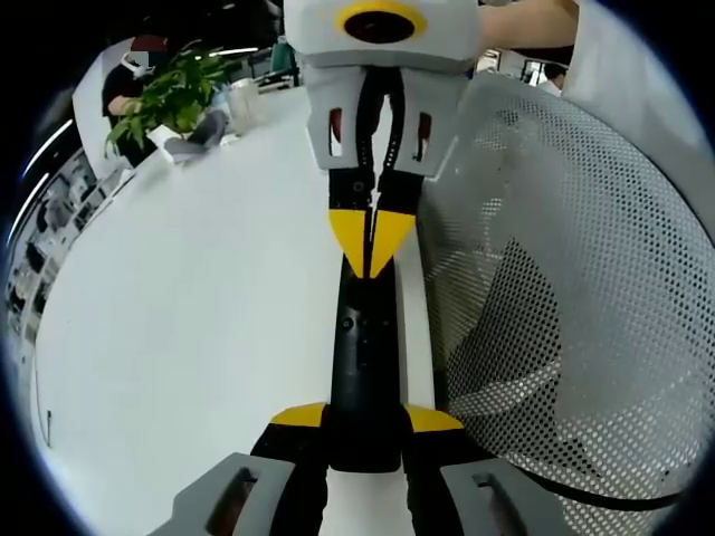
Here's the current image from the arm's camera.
Operator: From the camera's point of view, is the slim black remote control at (365, 363) or the white table at (190, 324) farther away?
Robot: The white table is deeper.
Operator: Depth estimate for the point at (275, 185), please. Report lengths in centimetres.
Robot: It's 26.4cm away.
Operator: Say the depth of the point at (308, 232). Report lengths in centimetres.
Robot: Somewhere near 21.1cm.
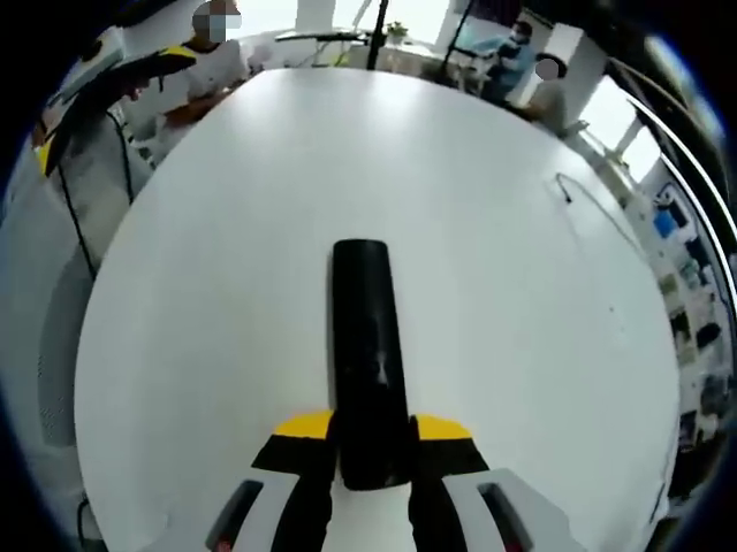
Operator: From the camera's point of view, is the broad white round table at (230, 253) or the long black plastic remote control at (369, 368) farther away?
Robot: The broad white round table is deeper.
Operator: Depth estimate for the point at (392, 242), please. Report lengths in centimetres.
Robot: It's 18.1cm away.
Operator: Say the depth of the point at (326, 266). Report lengths in centimetres.
Robot: Somewhere near 16.2cm.
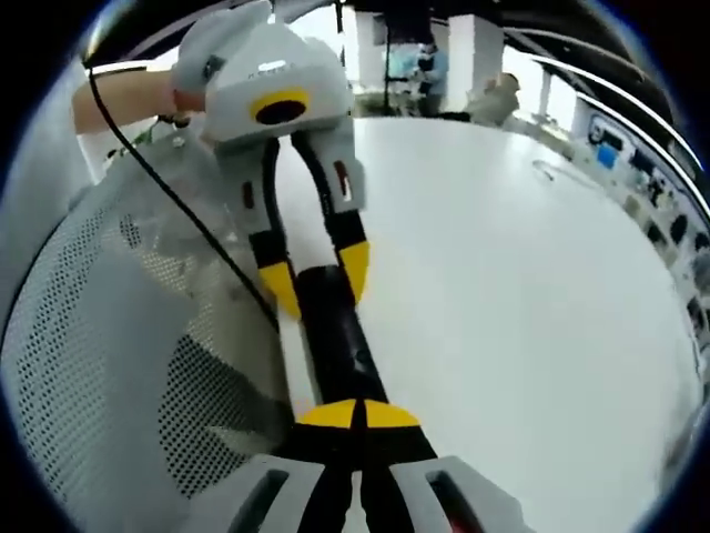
Operator: From the camera's point of view, is the remote at (340, 329) or the point at (485, 307) farther away?
Robot: The point at (485, 307) is deeper.
Operator: Depth estimate for the point at (164, 298), please. Report lengths in centimetres.
Robot: It's 14.0cm away.
Operator: Say the depth of the point at (536, 393). Report lengths in centimetres.
Robot: Somewhere near 12.6cm.
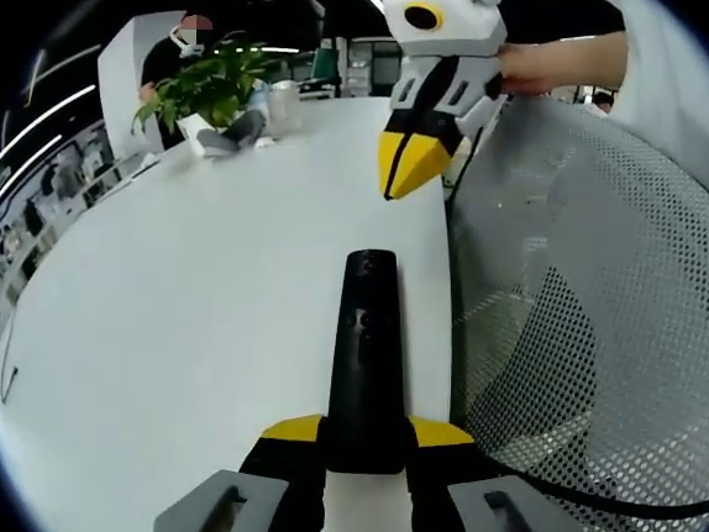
Operator: From the camera's point of view, is the white table at (184, 303) or the long black remote control at (367, 338) farther away?
Robot: The white table is deeper.
Operator: Depth estimate for the point at (295, 189), please. Report lengths in centimetres.
Robot: It's 32.9cm away.
Operator: Say the depth of the point at (164, 347). Report lengths in centimetres.
Robot: Somewhere near 16.2cm.
